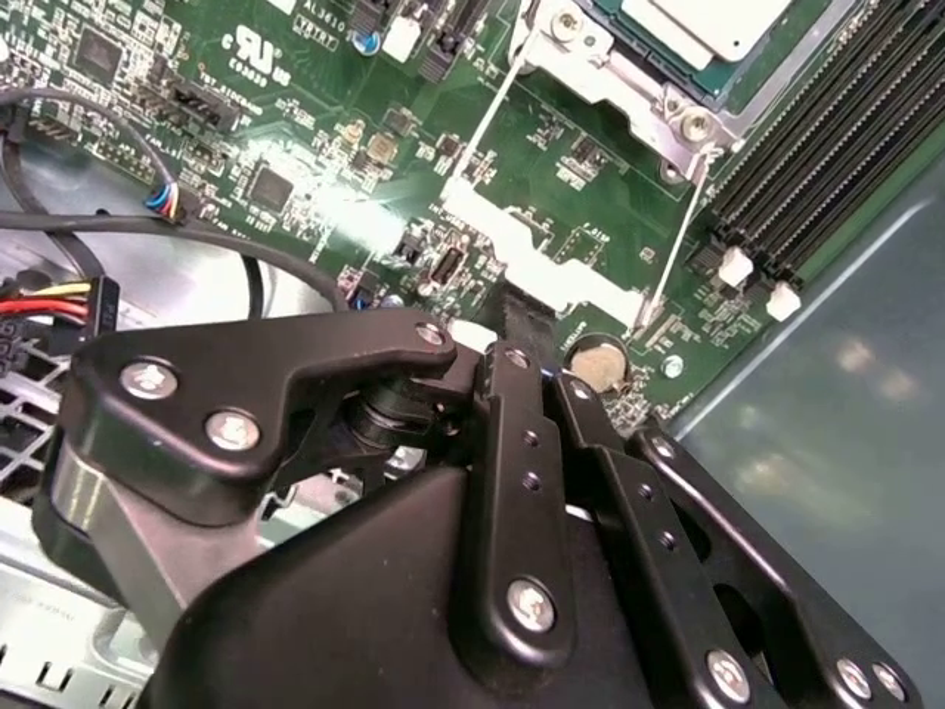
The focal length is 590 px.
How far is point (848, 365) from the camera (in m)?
0.184
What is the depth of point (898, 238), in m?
0.173
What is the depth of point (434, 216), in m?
0.186
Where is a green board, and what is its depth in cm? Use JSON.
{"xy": [316, 99], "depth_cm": 17.1}
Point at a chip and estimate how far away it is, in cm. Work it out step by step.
Position in the image: (96, 58)
Opposite edges: (87, 75), (105, 39)
Size in the image = sqrt((105 - 87)**2 + (75 - 39)**2) = 40 px
Actual size ~ 1.2 cm
Depth = focal length * actual size / size in the image = 590 * 1.2 / 40 = 17.7 cm
